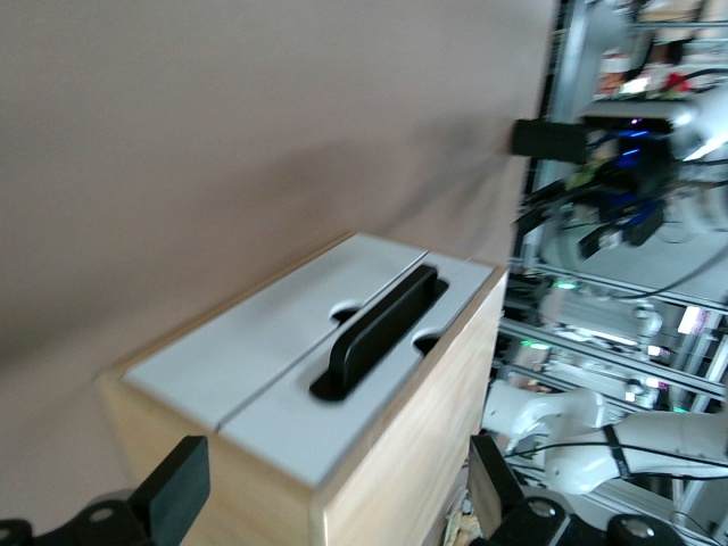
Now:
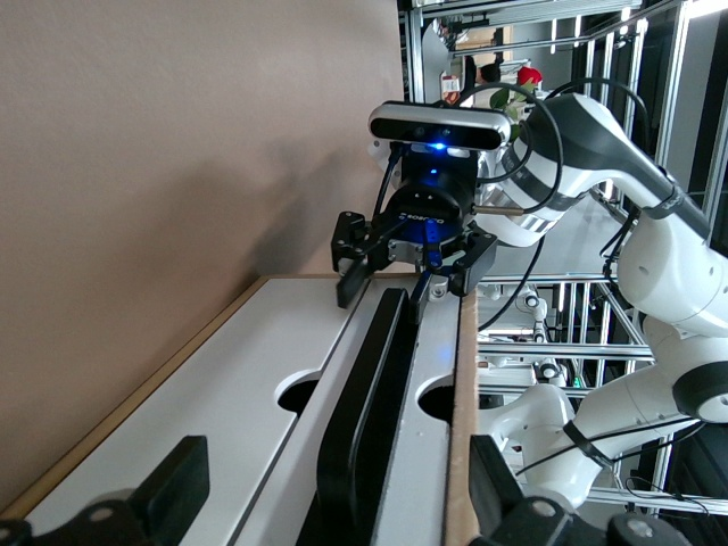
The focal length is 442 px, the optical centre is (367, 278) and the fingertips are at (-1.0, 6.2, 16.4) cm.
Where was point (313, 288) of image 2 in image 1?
[384, 247]
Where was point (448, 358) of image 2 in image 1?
[448, 320]
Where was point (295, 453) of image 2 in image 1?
[328, 344]
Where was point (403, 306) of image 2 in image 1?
[429, 278]
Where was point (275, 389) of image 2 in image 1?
[332, 307]
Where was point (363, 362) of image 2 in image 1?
[382, 303]
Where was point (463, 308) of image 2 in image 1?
[479, 292]
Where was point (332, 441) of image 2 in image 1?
[343, 338]
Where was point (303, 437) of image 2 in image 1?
[335, 338]
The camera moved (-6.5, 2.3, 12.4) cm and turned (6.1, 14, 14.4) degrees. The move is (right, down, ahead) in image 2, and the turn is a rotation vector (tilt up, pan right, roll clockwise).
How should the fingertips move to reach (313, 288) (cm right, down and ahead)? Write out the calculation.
Match in image 1: (384, 247)
Lens distortion: small
Corrected for the turn = (384, 247) rotated by (-6.1, -14, -14.4) degrees = (273, 304)
Parallax in x = 273 − 313 = -40 px
Pixels from centre = 273 − 367 = -94 px
Depth = (focal length × move right − pixels from centre × move ahead) ÷ parallax = (442 × (-6.5) − (-94) × 12.4) ÷ (-40) = (-2873 − (-1165.6)) ÷ (-40) = -1707.4 ÷ (-40) = 42.7 cm
Right of the camera = (x − centre x) × depth ÷ focal length = (313 − 367) × 42.7 ÷ 442 = -5.2 cm
Down from the camera = (y − centre y) × depth ÷ focal length = (288 − 278) × 42.7 ÷ 442 = 1.0 cm
Offset = (right, down, depth) − fingertips = (-5.2, 1.0, 42.7) − (-1.0, 6.2, 16.4) = (-4.2, -5.2, 26.3) cm
Would closing now pinch that exact spot? no
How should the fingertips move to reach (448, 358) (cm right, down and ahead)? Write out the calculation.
Match in image 1: (448, 320)
Lens distortion: small
Corrected for the turn = (448, 320) rotated by (-6.1, -14, -14.4) degrees = (354, 359)
Parallax in x = 354 − 448 = -94 px
Pixels from centre = 354 − 367 = -13 px
Depth = (focal length × move right − pixels from centre × move ahead) ÷ parallax = (442 × (-6.5) − (-13) × 12.4) ÷ (-94) = (-2873 − (-161.2)) ÷ (-94) = -2711.8 ÷ (-94) = 28.8 cm
Right of the camera = (x − centre x) × depth ÷ focal length = (448 − 367) × 28.8 ÷ 442 = 5.3 cm
Down from the camera = (y − centre y) × depth ÷ focal length = (358 − 278) × 28.8 ÷ 442 = 5.2 cm
Offset = (right, down, depth) − fingertips = (5.3, 5.2, 28.8) − (-1.0, 6.2, 16.4) = (6.3, -1.0, 12.4) cm
Would closing now pinch that exact spot? no
